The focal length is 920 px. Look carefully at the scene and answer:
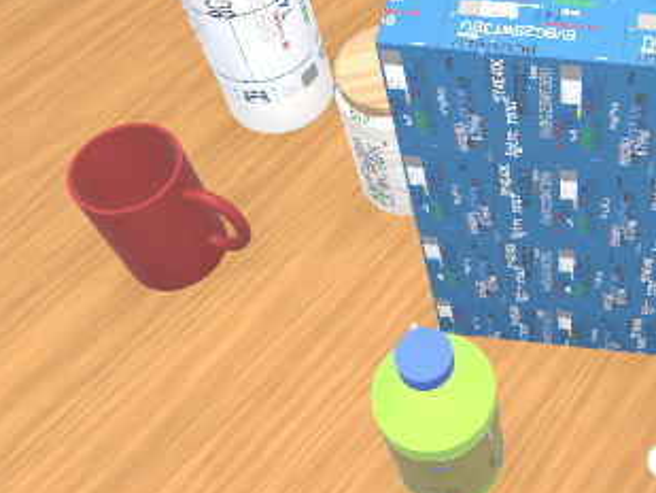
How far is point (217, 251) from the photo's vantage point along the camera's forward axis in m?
0.723

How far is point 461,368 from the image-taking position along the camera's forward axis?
0.500 metres

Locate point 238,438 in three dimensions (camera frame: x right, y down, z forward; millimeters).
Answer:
(-54, 126, 658)

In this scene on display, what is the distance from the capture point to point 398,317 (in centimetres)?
67.7

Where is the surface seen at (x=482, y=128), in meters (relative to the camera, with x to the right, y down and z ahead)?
(0.074, -0.057, 0.442)

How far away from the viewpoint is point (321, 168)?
29.82 inches

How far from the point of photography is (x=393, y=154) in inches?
25.31

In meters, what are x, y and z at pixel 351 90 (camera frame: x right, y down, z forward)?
(0.015, -0.103, 0.615)

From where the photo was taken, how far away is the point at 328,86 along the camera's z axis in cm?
77.9

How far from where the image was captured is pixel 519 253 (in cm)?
54.0

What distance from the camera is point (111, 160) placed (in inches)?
27.33

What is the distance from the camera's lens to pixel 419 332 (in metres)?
0.489
